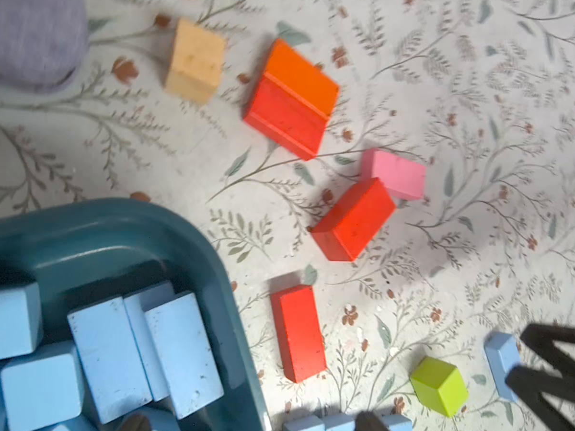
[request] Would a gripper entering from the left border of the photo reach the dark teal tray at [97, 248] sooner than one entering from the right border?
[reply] yes
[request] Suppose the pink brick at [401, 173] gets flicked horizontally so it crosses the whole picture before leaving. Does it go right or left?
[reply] left
